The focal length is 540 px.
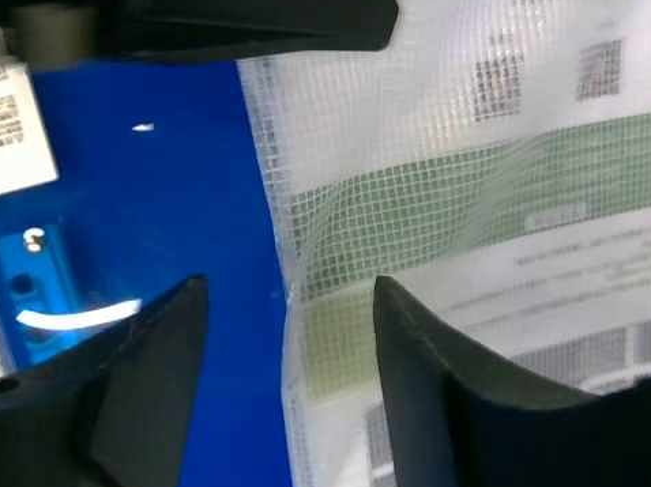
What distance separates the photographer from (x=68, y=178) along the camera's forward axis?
218mm

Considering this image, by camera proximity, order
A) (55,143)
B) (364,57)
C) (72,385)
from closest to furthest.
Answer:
(72,385), (364,57), (55,143)

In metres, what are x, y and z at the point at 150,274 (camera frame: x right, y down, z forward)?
(-0.075, 0.013, 0.227)

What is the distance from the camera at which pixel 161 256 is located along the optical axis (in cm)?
22.6

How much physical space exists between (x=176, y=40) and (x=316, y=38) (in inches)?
1.48

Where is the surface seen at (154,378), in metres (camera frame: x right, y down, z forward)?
(-0.033, 0.026, 0.103)

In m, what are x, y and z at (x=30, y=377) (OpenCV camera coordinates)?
(-0.045, 0.020, 0.080)

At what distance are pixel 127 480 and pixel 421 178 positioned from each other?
0.140 meters

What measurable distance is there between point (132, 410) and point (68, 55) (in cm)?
6.0

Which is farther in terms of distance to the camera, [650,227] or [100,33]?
[650,227]

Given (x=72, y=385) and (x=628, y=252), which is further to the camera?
(x=628, y=252)

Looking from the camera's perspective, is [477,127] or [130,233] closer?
[477,127]

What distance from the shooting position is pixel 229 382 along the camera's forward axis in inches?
9.33

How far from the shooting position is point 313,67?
16.7 cm

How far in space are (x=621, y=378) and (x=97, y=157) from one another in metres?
0.246

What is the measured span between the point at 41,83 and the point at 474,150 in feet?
0.573

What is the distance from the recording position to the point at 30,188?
21.7cm

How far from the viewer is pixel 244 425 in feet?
0.789

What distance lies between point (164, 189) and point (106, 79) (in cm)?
5.1

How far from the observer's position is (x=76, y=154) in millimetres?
217

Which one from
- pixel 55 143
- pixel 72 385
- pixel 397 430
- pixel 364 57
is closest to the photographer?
pixel 72 385

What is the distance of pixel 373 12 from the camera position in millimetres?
131

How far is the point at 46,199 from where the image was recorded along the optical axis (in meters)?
0.219
